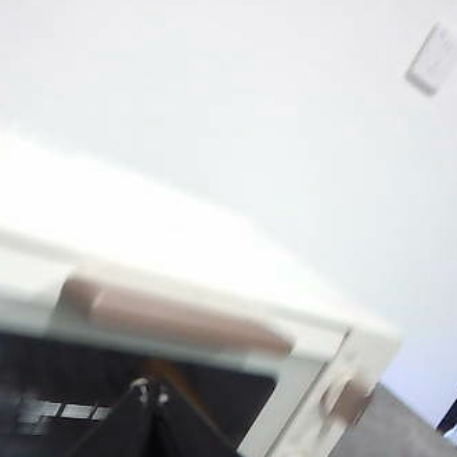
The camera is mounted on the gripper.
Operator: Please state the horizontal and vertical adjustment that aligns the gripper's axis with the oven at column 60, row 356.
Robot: To line the gripper up with the oven at column 60, row 356 in its own frame, it should move 4.6 cm left and 7.3 cm down.
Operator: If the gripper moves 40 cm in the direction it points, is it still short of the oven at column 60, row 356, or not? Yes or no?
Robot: no
